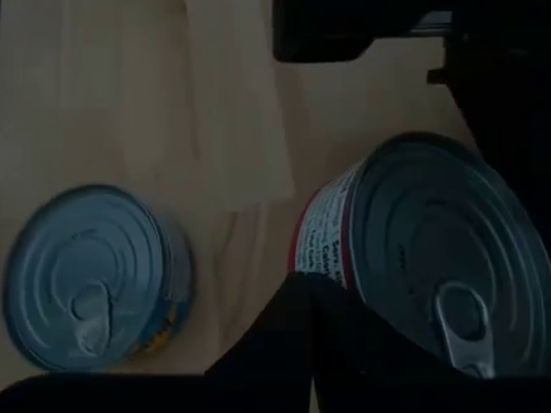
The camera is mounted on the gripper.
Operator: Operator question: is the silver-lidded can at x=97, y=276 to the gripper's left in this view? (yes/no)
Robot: yes
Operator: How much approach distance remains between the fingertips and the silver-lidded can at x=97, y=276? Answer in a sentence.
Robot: Only counting the approach direction, the silver-lidded can at x=97, y=276 is forward of the fingertip plane by 6.8 centimetres.
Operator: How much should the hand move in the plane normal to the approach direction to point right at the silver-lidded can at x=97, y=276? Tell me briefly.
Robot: The gripper should go 8.8 centimetres left and 3.5 centimetres down.
